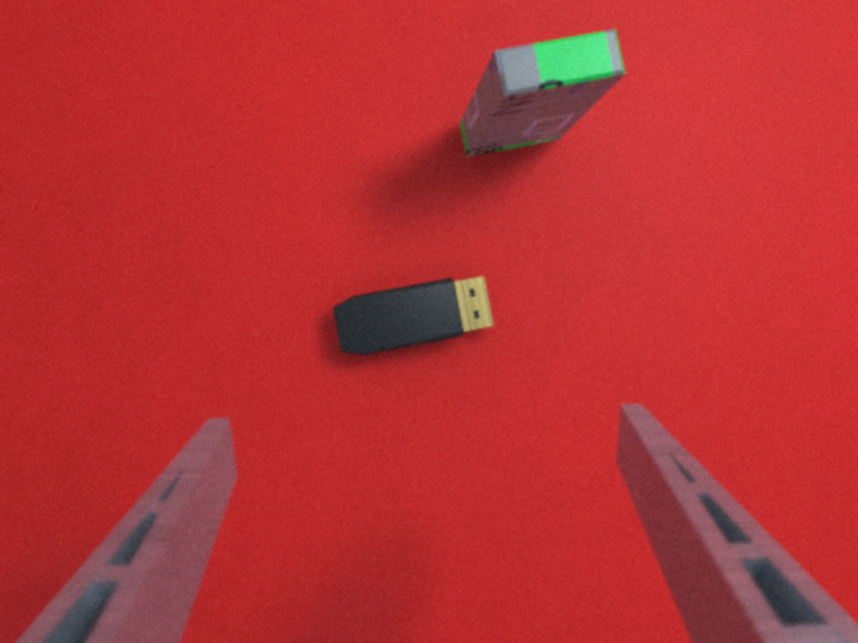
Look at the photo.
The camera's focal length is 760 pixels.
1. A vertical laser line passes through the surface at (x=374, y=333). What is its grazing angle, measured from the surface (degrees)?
90
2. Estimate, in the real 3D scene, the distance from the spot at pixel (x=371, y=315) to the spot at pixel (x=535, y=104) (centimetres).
6.9
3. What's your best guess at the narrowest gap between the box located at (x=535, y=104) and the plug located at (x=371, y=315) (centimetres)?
3.5
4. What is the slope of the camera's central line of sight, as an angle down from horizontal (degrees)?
84
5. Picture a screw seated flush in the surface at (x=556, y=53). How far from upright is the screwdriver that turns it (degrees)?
0
